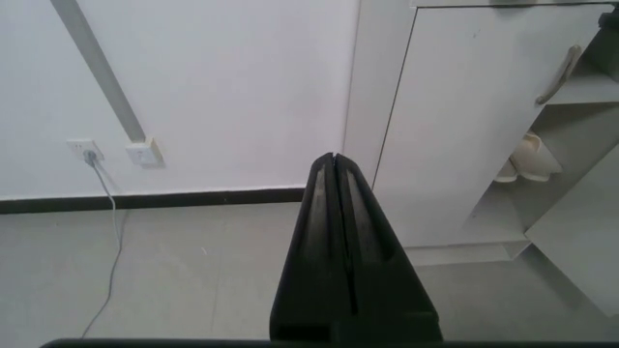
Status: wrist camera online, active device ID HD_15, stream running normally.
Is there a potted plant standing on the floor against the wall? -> No, there is no potted plant on the floor there.
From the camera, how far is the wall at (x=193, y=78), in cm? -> 79.4 cm.
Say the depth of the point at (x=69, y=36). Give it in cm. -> 69.1 cm.
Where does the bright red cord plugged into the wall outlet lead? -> The cord is white, not red; it runs down to the floor.
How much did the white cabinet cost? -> The photo can't tell us what the cabinet cost.
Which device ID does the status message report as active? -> The active device ID is HD_15.
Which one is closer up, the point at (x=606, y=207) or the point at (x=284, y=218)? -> The point at (x=606, y=207).
